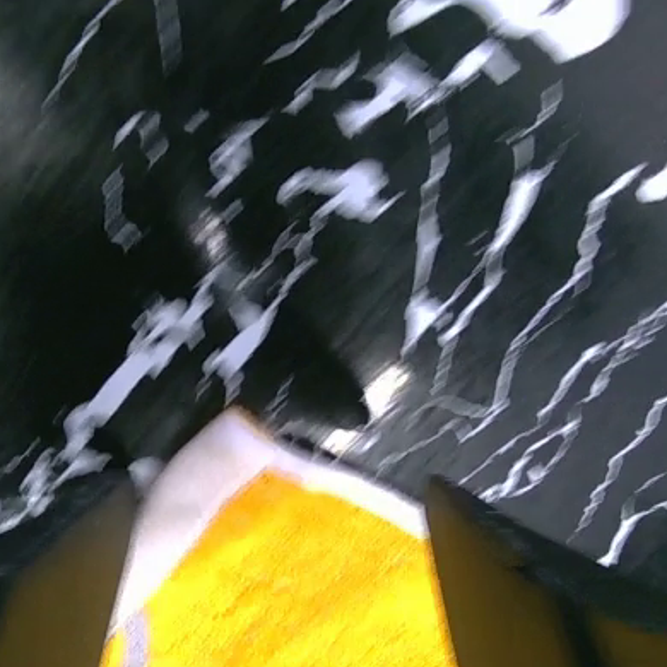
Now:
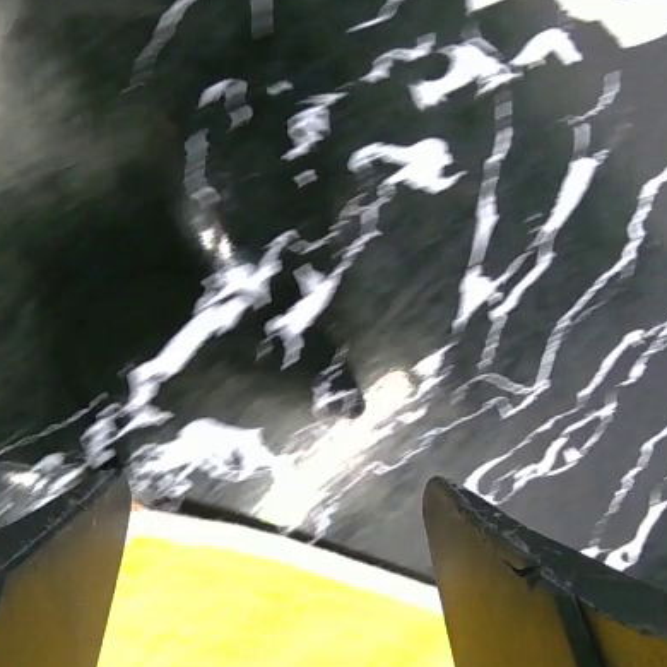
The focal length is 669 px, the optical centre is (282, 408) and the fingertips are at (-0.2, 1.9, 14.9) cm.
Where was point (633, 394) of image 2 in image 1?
[596, 409]
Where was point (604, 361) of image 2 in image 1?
[563, 378]
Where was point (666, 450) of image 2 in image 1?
[635, 463]
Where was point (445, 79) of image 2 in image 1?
[372, 105]
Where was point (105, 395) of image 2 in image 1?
[38, 441]
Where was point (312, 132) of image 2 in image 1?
[235, 163]
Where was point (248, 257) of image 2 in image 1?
[179, 295]
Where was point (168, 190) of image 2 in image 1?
[88, 232]
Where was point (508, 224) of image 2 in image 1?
[452, 246]
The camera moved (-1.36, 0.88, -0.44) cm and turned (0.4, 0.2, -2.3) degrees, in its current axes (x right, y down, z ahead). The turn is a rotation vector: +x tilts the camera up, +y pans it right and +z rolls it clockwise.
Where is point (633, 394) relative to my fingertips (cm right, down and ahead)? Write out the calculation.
In image 1: (596, 409)
Lens distortion: small
Without the rotation = (596, 409) rotated by (-0.4, -0.2, 2.3) degrees = (593, 426)
Parallax in x = 593 - 633 = -40 px
Pixels from centre = 593 - 282 = 311 px
Depth = (focal length * move right - pixels from centre * move ahead) / parallax = (669 * (-1.36) - 311 * (-0.44)) / (-40) = (-909.84 - (-136.84)) / (-40) = -773 / (-40) = 19.3 cm
Right of the camera = (x - centre x) * depth / focal length = (633 - 282) * 19.3 / 669 = 10.1 cm
Down from the camera = (y - centre y) * depth / focal length = (394 - 408) * 19.3 / 669 = -0.4 cm
From the fingertips = (right, down, depth) - fingertips = (10.1, -0.4, 19.3) - (-0.2, 1.9, 14.9) = (10.3, -2.3, 4.4) cm
Between the fingers? no
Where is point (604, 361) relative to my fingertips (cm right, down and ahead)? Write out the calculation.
In image 1: (563, 378)
Lens distortion: small
Without the rotation = (563, 378) rotated by (-0.4, -0.2, 2.3) degrees = (561, 394)
Parallax in x = 561 - 604 = -43 px
Pixels from centre = 561 - 282 = 279 px
Depth = (focal length * move right - pixels from centre * move ahead) / parallax = (669 * (-1.36) - 279 * (-0.44)) / (-43) = (-909.84 - (-122.76)) / (-43) = -787.08 / (-43) = 18.3 cm
Right of the camera = (x - centre x) * depth / focal length = (604 - 282) * 18.3 / 669 = 8.8 cm
Down from the camera = (y - centre y) * depth / focal length = (361 - 408) * 18.3 / 669 = -1.3 cm
From the fingertips = (right, down, depth) - fingertips = (8.8, -1.3, 18.3) - (-0.2, 1.9, 14.9) = (9.0, -3.2, 3.4) cm
Between the fingers? no
